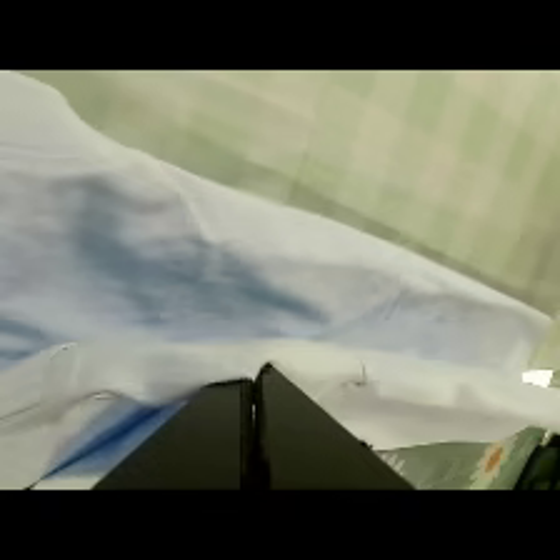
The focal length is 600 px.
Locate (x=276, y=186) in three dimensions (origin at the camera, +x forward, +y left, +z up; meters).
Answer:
(0.321, -0.008, 0.055)

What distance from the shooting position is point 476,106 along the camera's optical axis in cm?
42.5

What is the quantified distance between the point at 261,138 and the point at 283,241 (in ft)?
0.192

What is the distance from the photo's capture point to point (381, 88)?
35.0cm

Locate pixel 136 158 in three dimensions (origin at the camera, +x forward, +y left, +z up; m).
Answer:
(0.254, 0.053, 0.056)

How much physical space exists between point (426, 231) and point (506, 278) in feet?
0.557

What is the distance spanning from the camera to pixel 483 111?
1.423ft

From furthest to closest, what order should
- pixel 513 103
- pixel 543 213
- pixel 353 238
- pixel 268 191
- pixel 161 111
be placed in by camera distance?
pixel 543 213, pixel 513 103, pixel 353 238, pixel 268 191, pixel 161 111

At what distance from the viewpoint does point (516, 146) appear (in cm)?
48.3

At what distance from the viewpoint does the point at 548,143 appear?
520 mm

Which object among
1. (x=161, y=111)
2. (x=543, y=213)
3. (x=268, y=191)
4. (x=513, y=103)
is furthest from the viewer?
(x=543, y=213)

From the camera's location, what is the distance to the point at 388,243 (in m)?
0.407

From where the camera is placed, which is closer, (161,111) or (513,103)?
(161,111)

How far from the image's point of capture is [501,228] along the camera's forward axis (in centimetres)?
51.9

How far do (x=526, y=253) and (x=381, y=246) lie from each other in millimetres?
247

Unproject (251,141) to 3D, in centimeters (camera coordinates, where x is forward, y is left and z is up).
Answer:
(29.8, 0.5, 7.4)

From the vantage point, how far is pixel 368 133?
0.358 metres

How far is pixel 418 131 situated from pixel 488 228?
0.154 meters

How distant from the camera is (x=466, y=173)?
17.72 inches

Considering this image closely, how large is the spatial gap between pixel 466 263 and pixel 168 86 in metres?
0.329

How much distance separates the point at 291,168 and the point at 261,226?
36 millimetres

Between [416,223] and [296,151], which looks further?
[416,223]
